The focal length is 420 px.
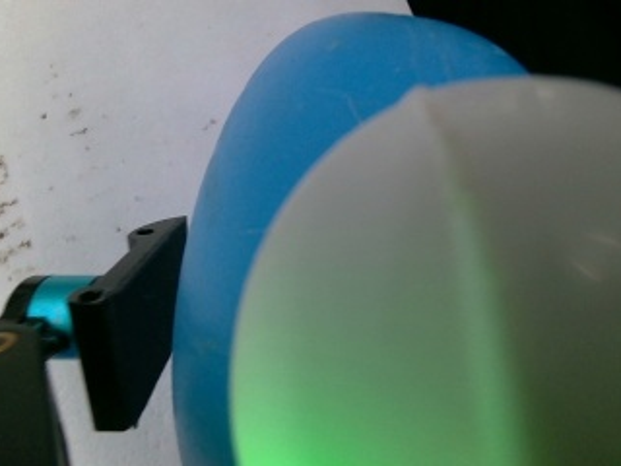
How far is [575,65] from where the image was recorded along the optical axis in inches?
10.05

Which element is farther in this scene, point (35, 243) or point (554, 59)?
point (554, 59)

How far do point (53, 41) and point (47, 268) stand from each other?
11.6 cm

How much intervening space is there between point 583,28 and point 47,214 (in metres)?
0.321

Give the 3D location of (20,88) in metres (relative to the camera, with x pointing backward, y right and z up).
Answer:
(-0.208, -0.146, 0.073)

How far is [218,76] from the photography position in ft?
0.710

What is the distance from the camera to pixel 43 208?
20.1cm

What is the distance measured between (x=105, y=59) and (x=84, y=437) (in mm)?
185

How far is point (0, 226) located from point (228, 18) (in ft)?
0.505

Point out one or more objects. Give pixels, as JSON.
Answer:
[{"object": "cap", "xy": [497, 292]}]

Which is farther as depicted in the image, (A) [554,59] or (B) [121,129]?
(A) [554,59]

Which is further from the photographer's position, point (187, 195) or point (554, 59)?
point (554, 59)

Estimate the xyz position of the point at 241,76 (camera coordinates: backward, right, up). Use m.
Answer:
(-0.217, -0.036, 0.081)

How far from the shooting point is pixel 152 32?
0.710 feet

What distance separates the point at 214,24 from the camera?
220 millimetres

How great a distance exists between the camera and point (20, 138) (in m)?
0.205

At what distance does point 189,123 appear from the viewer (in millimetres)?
212

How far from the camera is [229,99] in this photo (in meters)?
0.215
